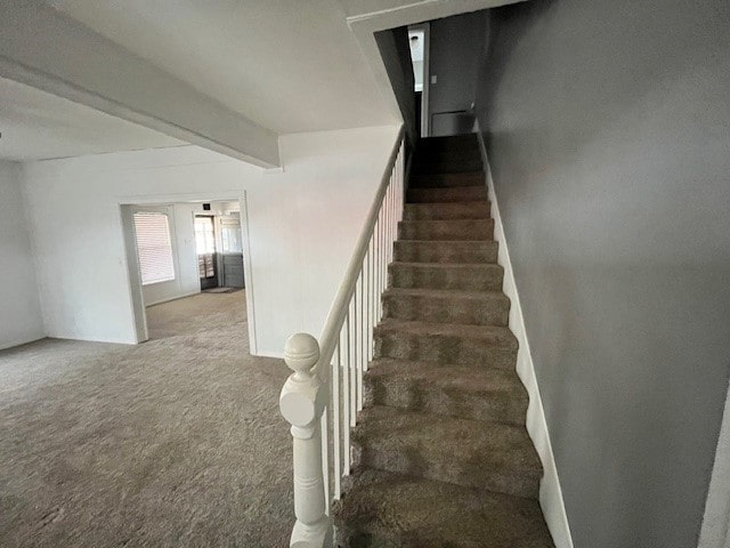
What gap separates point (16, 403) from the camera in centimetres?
254

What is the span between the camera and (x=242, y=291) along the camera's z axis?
23.1 feet

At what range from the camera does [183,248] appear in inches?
262

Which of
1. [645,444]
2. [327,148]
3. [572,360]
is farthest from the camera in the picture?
[327,148]

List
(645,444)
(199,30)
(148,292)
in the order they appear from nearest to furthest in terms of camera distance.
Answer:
1. (645,444)
2. (199,30)
3. (148,292)

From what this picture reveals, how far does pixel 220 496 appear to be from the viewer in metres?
1.62

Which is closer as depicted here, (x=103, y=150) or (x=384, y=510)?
(x=384, y=510)

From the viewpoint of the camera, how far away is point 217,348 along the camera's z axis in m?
3.68

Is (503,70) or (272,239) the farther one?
(272,239)

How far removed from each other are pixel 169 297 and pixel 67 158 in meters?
3.28

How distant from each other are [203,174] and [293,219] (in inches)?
45.8

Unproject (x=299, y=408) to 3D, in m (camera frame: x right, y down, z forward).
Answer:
(-0.19, 0.38, 0.86)

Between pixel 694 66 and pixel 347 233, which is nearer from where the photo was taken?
pixel 694 66

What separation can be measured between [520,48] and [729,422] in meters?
2.12

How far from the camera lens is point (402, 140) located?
2.57 m

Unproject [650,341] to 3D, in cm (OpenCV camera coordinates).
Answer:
(63, 15, 68)

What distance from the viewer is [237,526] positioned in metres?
1.44

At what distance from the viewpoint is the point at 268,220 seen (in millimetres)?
3256

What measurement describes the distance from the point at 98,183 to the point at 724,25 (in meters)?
5.05

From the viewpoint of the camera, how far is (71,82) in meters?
1.31

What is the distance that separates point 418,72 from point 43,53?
16.3 feet

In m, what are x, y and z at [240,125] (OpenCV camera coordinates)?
(-1.01, -1.21, 2.47)

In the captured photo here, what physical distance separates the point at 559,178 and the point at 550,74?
20.3 inches
